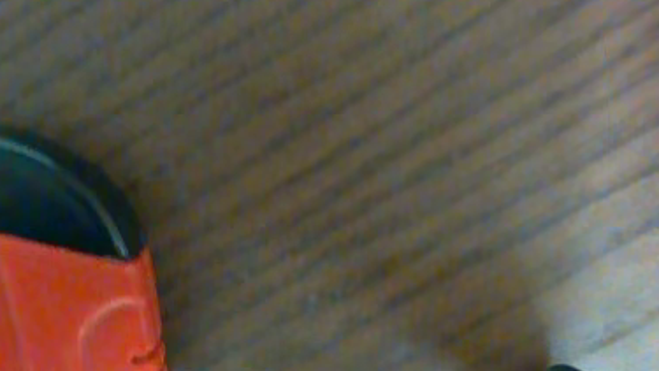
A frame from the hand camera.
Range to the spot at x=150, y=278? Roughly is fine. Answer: 3 inches
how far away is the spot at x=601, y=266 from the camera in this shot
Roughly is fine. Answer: 4 inches
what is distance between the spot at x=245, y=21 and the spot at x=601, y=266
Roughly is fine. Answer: 3 inches
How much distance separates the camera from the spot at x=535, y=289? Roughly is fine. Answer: 4 inches
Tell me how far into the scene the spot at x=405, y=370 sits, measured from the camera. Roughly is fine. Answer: 4 inches
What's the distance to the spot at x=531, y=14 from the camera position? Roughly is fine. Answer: 3 inches
